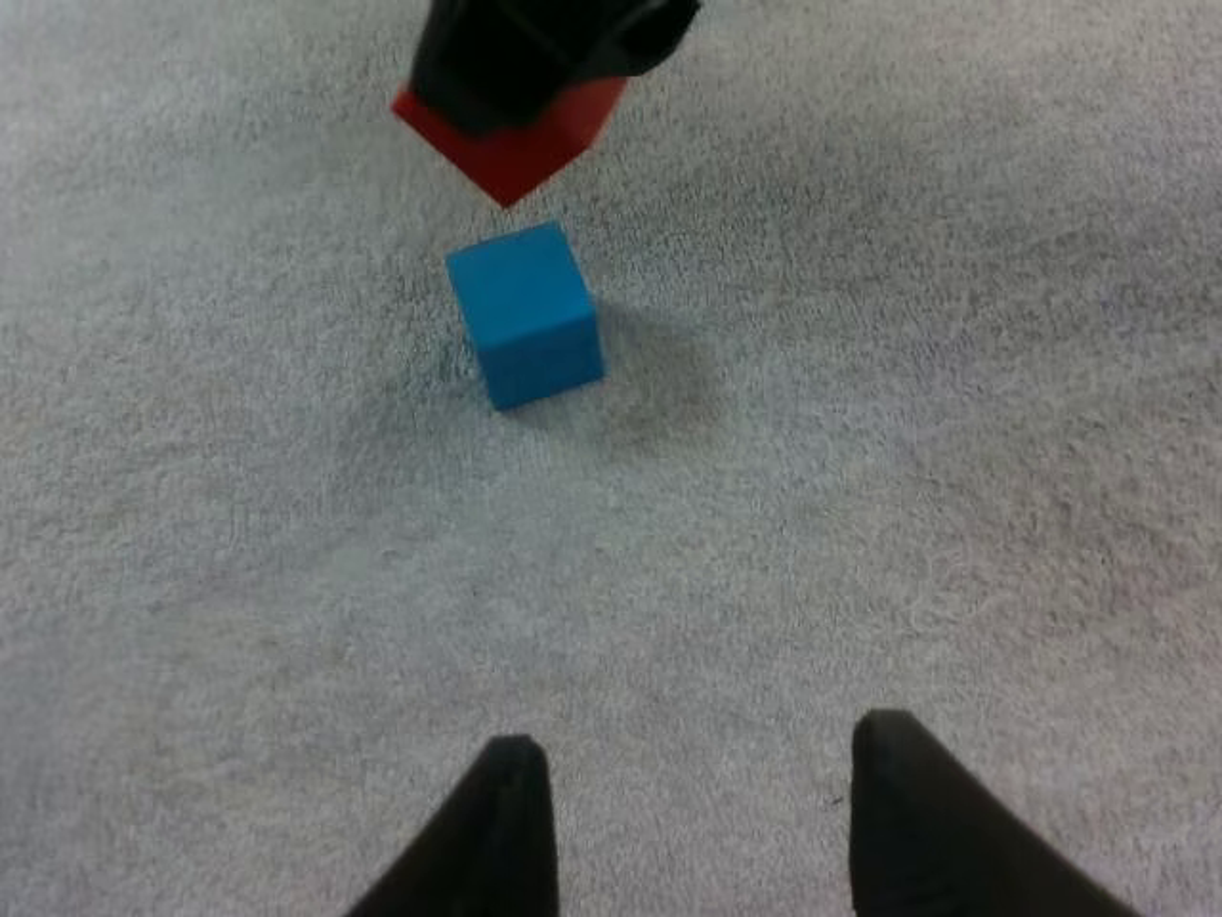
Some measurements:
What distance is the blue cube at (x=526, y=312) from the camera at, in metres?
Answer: The depth is 0.346 m.
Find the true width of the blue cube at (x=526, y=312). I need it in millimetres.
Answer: Around 38 mm across.
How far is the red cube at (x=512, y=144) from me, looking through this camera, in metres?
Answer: It's 0.286 m away.
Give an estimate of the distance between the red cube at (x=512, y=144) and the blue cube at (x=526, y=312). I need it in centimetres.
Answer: Around 6.8 cm, point to point.
